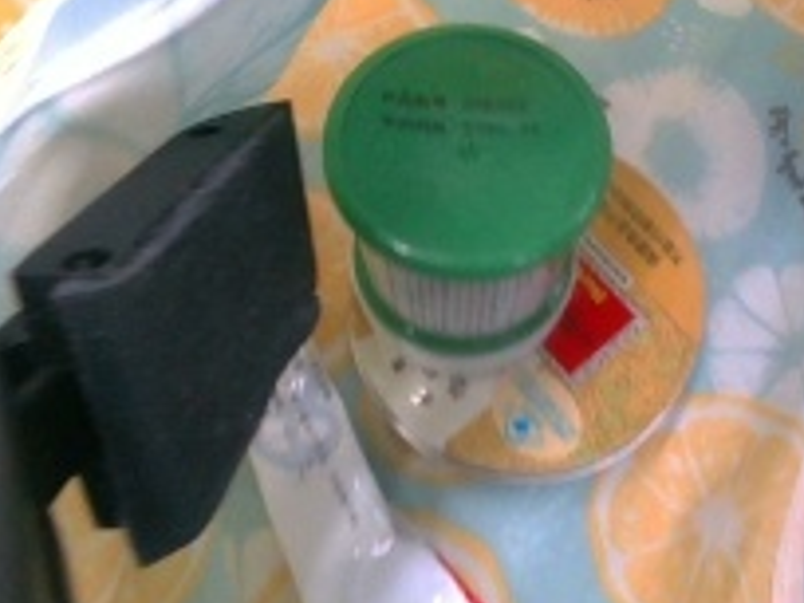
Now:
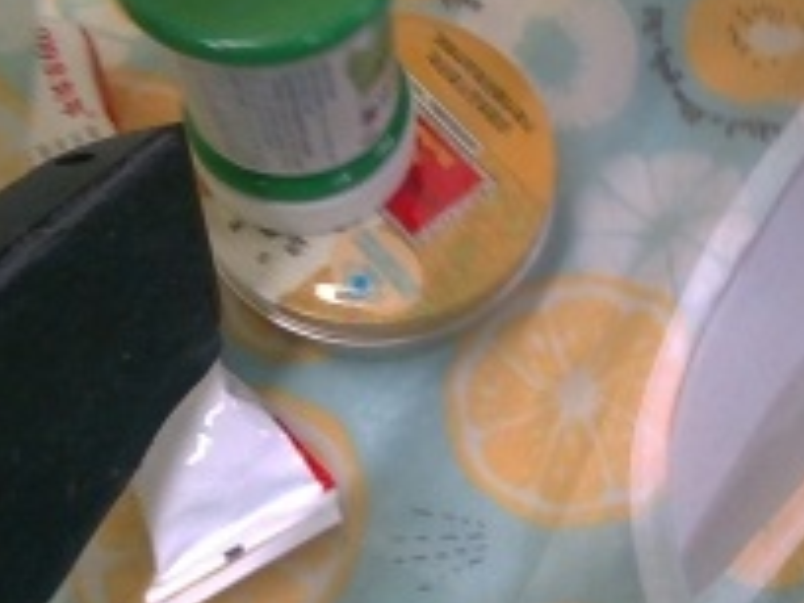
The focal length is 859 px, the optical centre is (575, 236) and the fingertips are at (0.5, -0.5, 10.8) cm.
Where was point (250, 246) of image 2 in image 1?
[412, 387]
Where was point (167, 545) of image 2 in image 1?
out of view
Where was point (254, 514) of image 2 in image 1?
out of view
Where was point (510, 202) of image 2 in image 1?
[662, 341]
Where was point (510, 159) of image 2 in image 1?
[660, 293]
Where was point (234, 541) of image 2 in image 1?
out of view
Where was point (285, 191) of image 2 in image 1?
[458, 346]
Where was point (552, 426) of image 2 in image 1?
[695, 554]
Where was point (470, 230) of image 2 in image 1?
[625, 370]
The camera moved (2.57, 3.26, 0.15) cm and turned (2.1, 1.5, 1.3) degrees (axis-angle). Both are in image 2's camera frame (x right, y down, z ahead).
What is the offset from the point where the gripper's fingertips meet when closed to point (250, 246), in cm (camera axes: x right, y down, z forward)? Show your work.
In image 1: (412, 387)
Lens distortion: small
Corrected for the turn = (412, 387) rotated by (-2.1, -1.5, -1.3) degrees = (391, 425)
Parallax in y = 425 - 246 = 179 px
Pixels from centre = 425 - 236 = 189 px
Depth = (focal length * move down - pixels from centre * move ahead) / parallax = (859 * 3.26 - 189 * 0.15) / 179 = (2800.34 - 28.35) / 179 = 2771.99 / 179 = 15.5 cm
Right of the camera = (x - centre x) * depth / focal length = (250 - 575) * 15.5 / 859 = -5.9 cm
Down from the camera = (y - centre y) * depth / focal length = (246 - 236) * 15.5 / 859 = 0.2 cm
From the fingertips = (right, down, depth) - fingertips = (-5.9, 0.2, 15.5) - (0.5, -0.5, 10.8) = (-6.4, 0.7, 4.7) cm
Between the fingers? no
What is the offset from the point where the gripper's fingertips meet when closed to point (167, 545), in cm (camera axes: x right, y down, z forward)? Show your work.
In image 1: out of view, so can't triangulate
Estimated depth: about 14.3 cm
Right of the camera = (x - centre x) * depth / focal length = (167 - 575) * 14.3 / 859 = -6.8 cm
Down from the camera = (y - centre y) * depth / focal length = (545 - 236) * 14.3 / 859 = 5.1 cm
From the fingertips = (right, down, depth) - fingertips = (-6.8, 5.1, 14.3) - (0.5, -0.5, 10.8) = (-7.3, 5.6, 3.5) cm
Between the fingers? no
